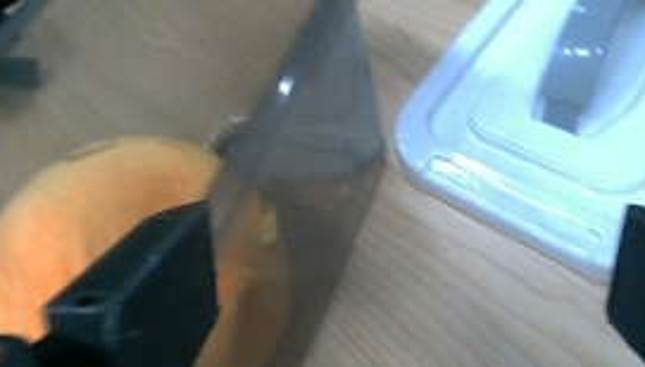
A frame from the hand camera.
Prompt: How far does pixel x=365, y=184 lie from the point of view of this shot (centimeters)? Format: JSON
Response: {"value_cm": 27.3}

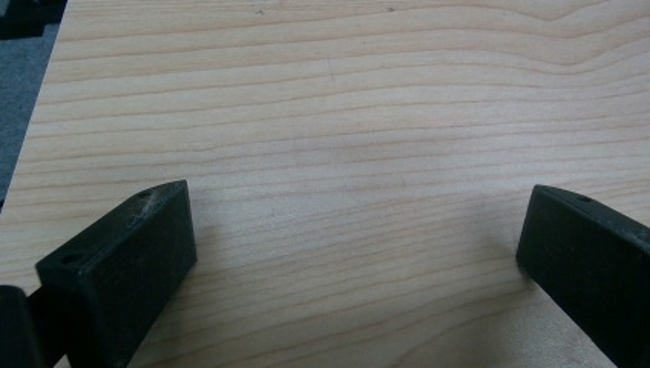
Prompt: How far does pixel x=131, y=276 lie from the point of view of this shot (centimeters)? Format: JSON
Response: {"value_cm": 6.2}

